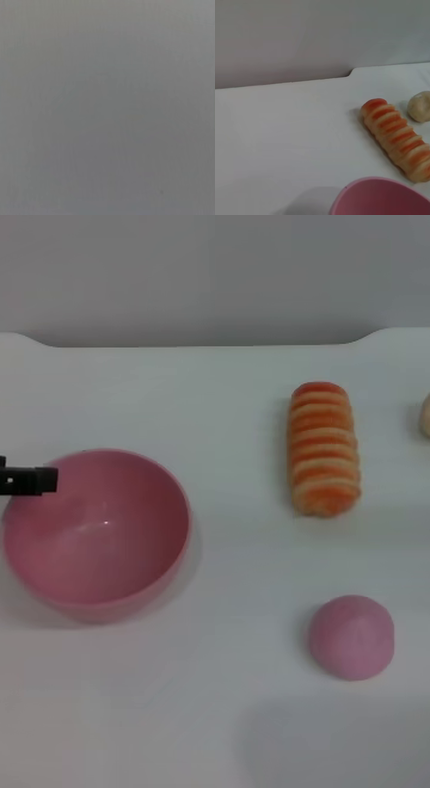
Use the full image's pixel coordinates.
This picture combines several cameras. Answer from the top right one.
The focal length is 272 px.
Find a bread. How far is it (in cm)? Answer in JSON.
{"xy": [398, 131], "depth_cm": 39.2}
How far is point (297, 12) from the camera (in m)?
0.38
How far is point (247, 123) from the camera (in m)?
0.35
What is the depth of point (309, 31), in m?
0.42
